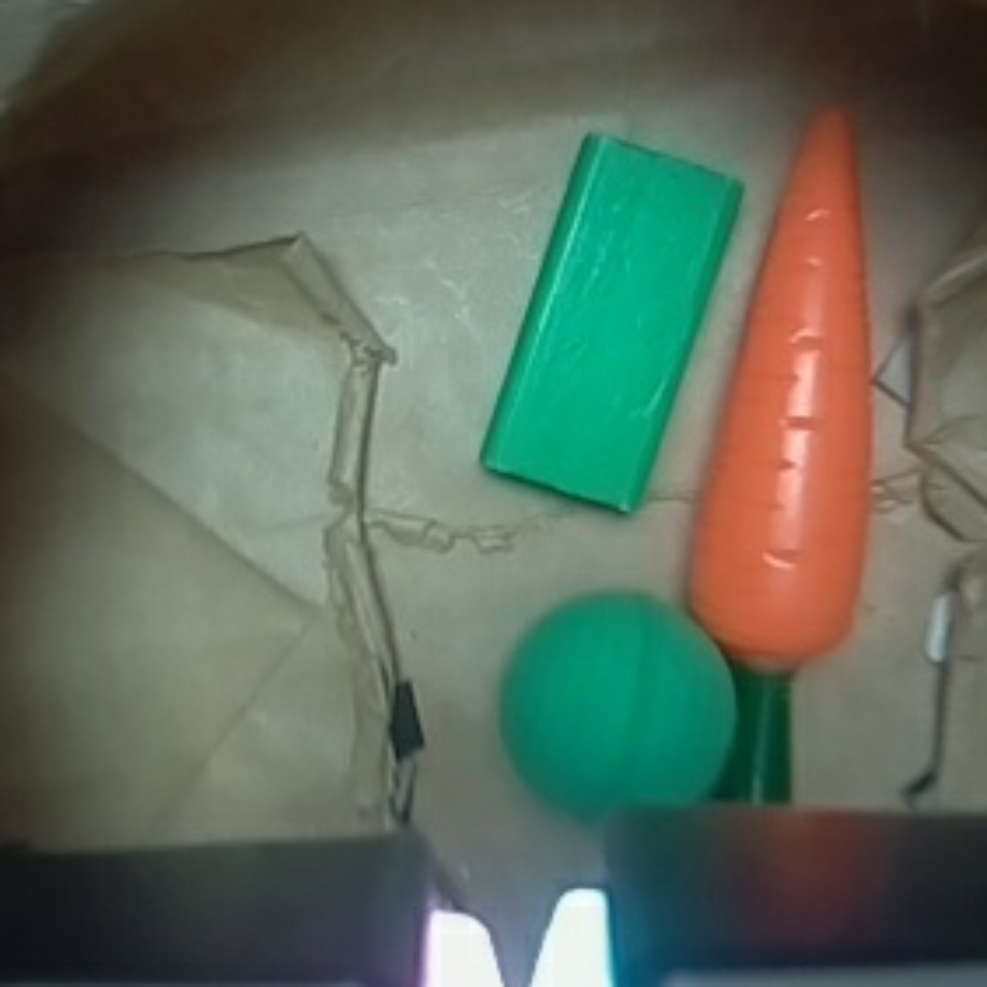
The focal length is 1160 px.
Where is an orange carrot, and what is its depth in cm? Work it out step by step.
Position in the image: (778, 565)
Endpoints: (766, 671), (825, 114)
Apparent size = √((825 − 766)² + (671 − 114)²) = 560 px
Real size ≈ 9.8 cm
Depth = focal length × real size ÷ apparent size = 1160 × 9.8 ÷ 560 = 20.3 cm
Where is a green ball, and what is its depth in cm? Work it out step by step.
Position in the image: (614, 687)
Endpoints: (503, 720), (728, 686)
Apparent size = √((728 − 503)² + (720 − 686)²) = 228 px
Real size ≈ 3.8 cm
Depth = focal length × real size ÷ apparent size = 1160 × 3.8 ÷ 228 = 19.3 cm
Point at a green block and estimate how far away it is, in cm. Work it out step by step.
Position in the image: (645, 222)
Endpoints: (556, 491), (665, 158)
Apparent size = √((665 − 556)² + (491 − 158)²) = 350 px
Real size ≈ 6.0 cm
Depth = focal length × real size ÷ apparent size = 1160 × 6.0 ÷ 350 = 19.9 cm
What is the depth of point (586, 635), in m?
0.194
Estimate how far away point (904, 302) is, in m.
0.205
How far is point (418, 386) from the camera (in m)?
0.209
